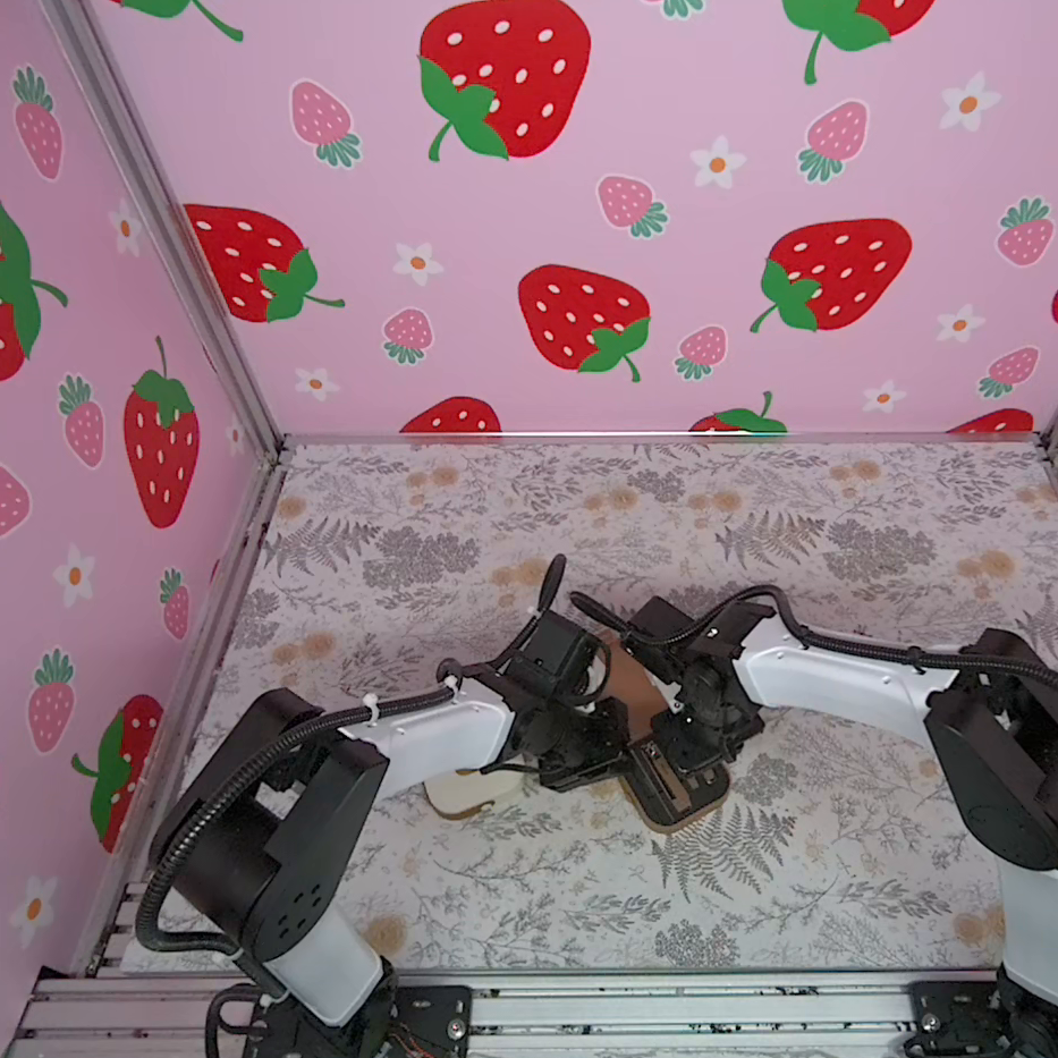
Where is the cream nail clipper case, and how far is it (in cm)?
(458, 793), 87.4 cm
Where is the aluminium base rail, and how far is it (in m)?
(83, 1039), 0.761 m
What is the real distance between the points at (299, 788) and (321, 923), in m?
0.101
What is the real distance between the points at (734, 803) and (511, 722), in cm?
34.1
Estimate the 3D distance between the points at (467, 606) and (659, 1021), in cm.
50.9
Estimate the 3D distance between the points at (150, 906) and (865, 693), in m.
0.433
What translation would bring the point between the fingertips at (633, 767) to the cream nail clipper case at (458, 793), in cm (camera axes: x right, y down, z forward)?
-18.5, 2.0, -2.4
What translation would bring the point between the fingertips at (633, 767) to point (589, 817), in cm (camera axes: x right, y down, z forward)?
-4.7, 4.8, -1.7
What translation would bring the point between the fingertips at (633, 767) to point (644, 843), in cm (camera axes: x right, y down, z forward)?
1.1, 6.8, -3.7
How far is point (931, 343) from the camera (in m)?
1.150
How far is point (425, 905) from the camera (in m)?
0.827
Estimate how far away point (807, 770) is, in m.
0.912
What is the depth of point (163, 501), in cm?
99.8
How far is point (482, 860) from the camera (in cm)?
85.1
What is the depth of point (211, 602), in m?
1.106
